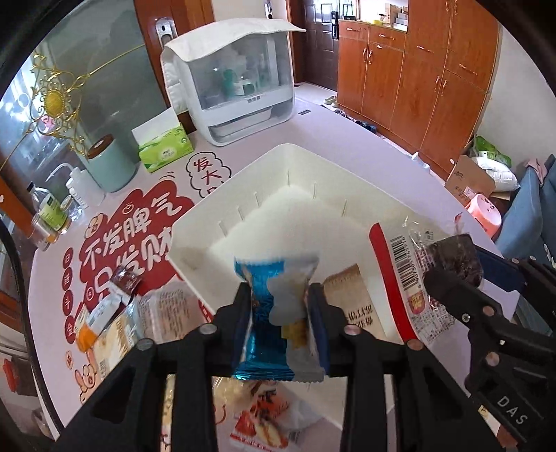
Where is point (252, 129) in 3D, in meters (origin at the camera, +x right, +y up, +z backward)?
(-0.059, 0.261, -0.477)

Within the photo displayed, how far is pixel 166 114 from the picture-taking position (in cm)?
42.0

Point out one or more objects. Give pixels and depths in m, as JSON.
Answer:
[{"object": "tan sachet", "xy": [351, 303], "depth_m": 0.243}, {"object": "bench", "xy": [348, 128], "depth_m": 0.475}, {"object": "blue snack packet", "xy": [268, 313], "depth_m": 0.093}, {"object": "white bin", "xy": [195, 215], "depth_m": 0.260}]

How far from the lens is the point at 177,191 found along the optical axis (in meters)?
0.403

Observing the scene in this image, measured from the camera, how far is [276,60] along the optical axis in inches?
14.21

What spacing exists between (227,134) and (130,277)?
37.0cm

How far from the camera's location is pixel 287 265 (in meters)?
0.110

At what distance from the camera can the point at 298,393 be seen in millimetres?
181

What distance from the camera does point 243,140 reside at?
47.5 centimetres

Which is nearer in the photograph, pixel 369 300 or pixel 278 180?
pixel 369 300

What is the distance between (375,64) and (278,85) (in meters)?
1.538

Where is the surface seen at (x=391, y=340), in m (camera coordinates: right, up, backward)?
(0.144, -0.131, -0.216)

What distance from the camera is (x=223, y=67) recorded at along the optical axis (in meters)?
0.328

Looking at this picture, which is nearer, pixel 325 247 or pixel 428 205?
pixel 325 247

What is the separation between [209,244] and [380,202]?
0.821ft

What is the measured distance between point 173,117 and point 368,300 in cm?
56.1

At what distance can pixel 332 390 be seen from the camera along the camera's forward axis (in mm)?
197

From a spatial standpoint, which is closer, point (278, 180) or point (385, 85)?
point (278, 180)
